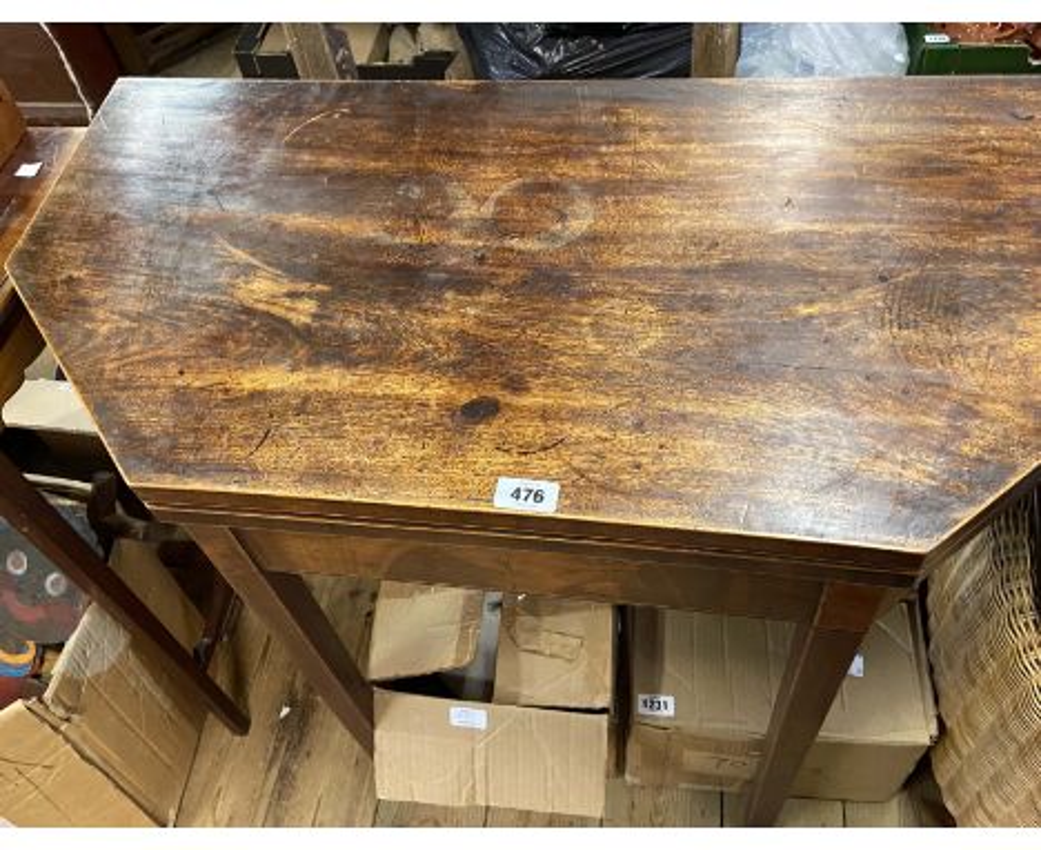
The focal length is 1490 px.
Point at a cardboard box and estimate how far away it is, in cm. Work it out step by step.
Pixel: (746, 695)
Endpoints: (632, 695), (935, 717)
Size in the image = sqrt((935 - 632)^2 + (717 - 695)^2) = 304 px
True size: about 36.9 cm
Distance from the camera = focal length * true size / size in the image = 1490 * 36.9 / 304 = 180.9 cm
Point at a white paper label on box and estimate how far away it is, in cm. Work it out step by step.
Pixel: (528, 495)
Endpoints: (497, 492), (559, 497)
Size in the image = sqrt((559 - 497)^2 + (497 - 492)^2) = 62 px
True size: about 5.6 cm
Distance from the camera = focal length * true size / size in the image = 1490 * 5.6 / 62 = 134.6 cm
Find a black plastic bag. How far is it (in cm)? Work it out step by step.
Pixel: (577, 50)
Endpoints: (468, 50), (688, 50)
Size in the image = 688 - 468 = 220 px
True size: about 34.8 cm
Distance from the camera = focal length * true size / size in the image = 1490 * 34.8 / 220 = 235.7 cm
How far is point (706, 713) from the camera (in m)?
1.792
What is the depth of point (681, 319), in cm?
141.4
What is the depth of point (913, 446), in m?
1.328
